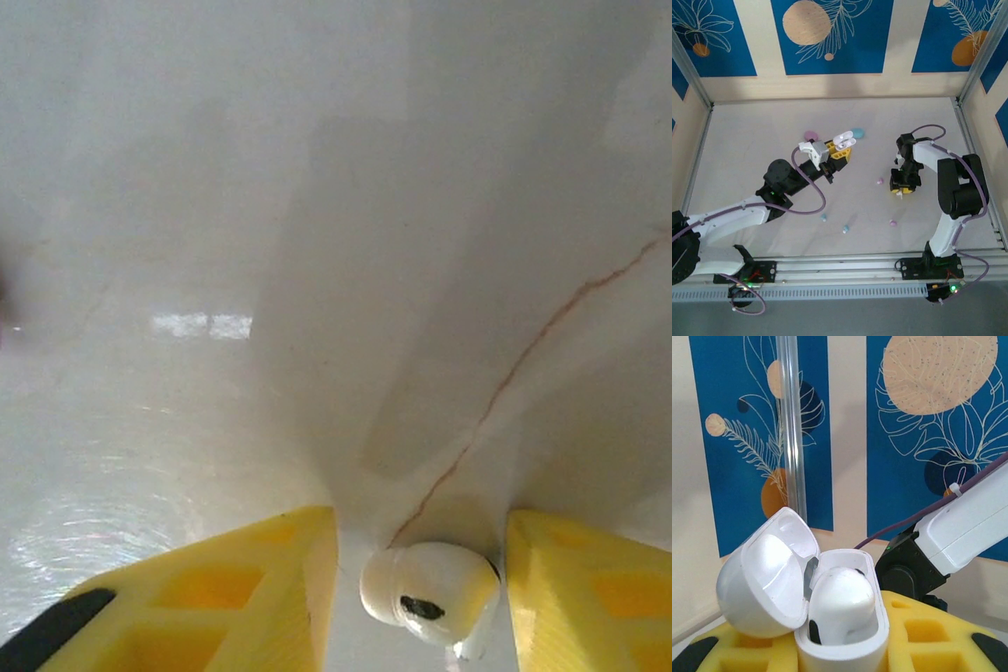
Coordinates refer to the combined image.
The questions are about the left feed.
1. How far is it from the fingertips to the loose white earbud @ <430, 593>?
About 1.0 centimeters.
